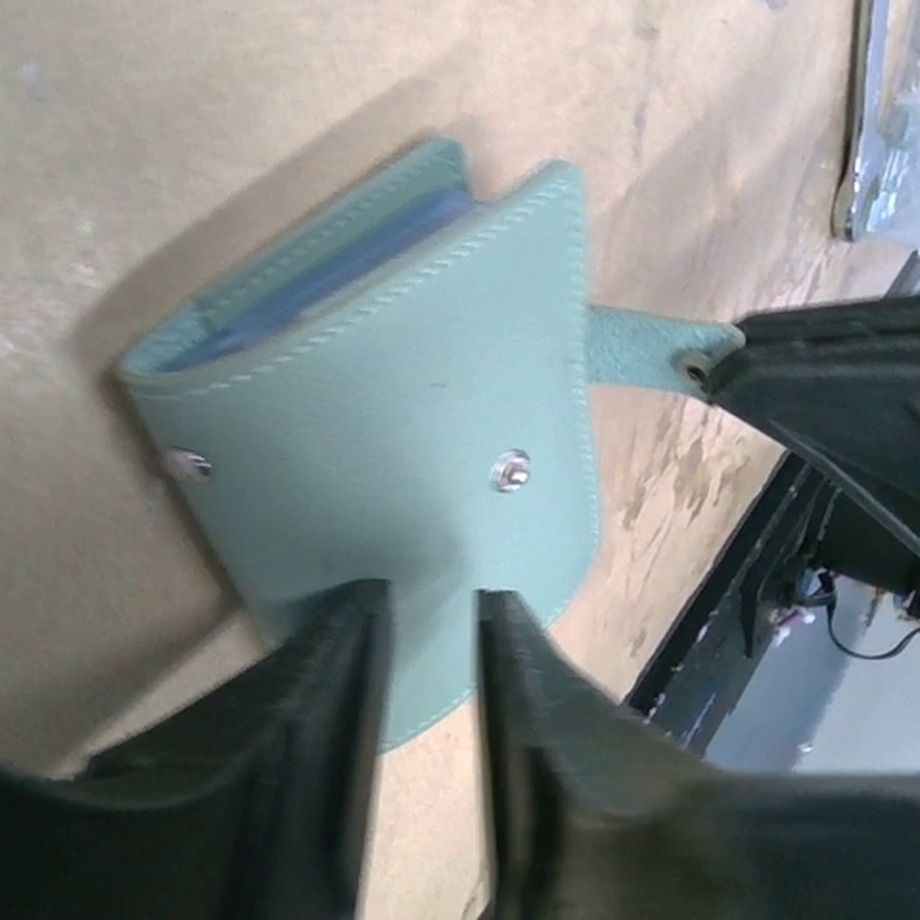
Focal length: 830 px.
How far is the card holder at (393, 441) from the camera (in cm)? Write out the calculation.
Actual span ≈ 8.2 cm
Opposite edges: (232, 584), (586, 260)
Span in the image = √((586 - 232)² + (584 - 260)²) = 480 px
Distance from the camera = focal length · actual span / span in the image = 830 · 8.2 / 480 = 14.2 cm
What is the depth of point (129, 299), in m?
0.111
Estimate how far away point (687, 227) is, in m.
0.249
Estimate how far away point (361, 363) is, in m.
0.121
